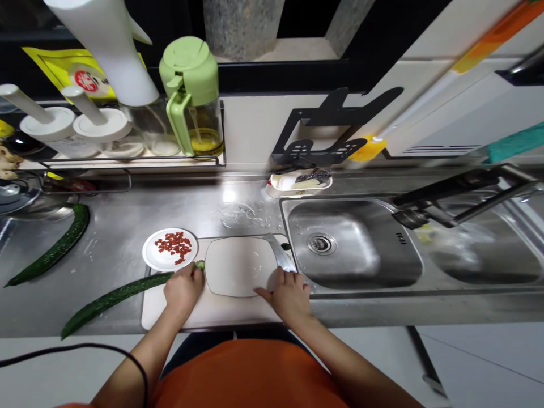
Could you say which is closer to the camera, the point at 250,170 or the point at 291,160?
the point at 291,160

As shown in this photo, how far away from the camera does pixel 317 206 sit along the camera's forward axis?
0.75 metres

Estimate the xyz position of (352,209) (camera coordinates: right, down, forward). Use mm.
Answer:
(282, 23, 776)

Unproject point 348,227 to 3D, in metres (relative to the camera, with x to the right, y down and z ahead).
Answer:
(0.287, 0.125, 0.832)

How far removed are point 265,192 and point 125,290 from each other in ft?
1.71

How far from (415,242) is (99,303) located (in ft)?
2.94

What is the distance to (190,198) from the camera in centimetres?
54.2

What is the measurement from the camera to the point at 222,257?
45.4cm

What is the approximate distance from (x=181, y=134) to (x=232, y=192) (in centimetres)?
38.8

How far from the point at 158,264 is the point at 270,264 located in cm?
29.5

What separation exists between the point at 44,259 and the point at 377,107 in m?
0.86

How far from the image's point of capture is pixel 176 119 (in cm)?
18.0

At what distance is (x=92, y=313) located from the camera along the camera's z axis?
33.2 cm

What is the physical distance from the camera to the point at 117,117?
8.26 inches

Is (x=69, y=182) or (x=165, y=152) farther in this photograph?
(x=69, y=182)

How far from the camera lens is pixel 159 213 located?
497 millimetres

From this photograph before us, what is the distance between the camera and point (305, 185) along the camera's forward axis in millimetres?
577

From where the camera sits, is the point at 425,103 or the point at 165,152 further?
the point at 425,103

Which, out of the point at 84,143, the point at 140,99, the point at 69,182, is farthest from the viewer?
the point at 69,182

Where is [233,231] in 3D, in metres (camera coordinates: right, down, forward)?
(-0.116, 0.109, 0.523)

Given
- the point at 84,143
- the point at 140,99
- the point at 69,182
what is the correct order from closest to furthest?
the point at 140,99 < the point at 84,143 < the point at 69,182

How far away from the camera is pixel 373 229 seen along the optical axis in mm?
791

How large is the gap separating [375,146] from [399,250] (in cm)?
47.8
